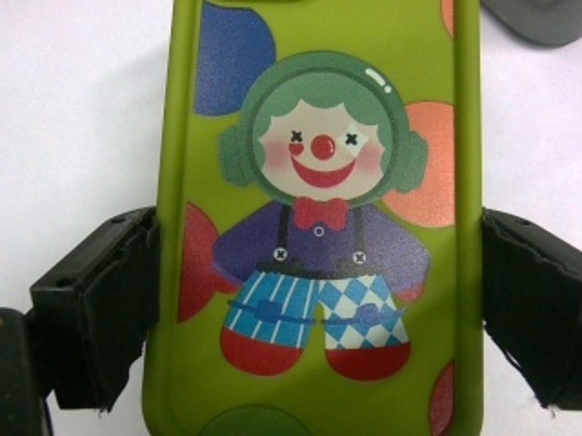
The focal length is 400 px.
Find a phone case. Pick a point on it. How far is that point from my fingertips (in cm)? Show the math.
Where the fingertips would meet: at (312, 240), depth ~ 11.2 cm
Phone case: at (315, 340), depth ~ 8.0 cm
Ahead = object depth - fingertip depth = 8.0 - 11.2 = -3.2 cm
Right of the fingertips ~ -0.2 cm
Down from the fingertips ~ 1.8 cm
Distance = sqrt(ahead**2 + right**2 + down**2) = sqrt((-3.2)**2 + (-0.2)**2 + 1.8**2) = 3.7 cm
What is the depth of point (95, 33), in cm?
19.2
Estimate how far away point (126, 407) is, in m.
0.137
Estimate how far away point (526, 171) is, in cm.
15.6
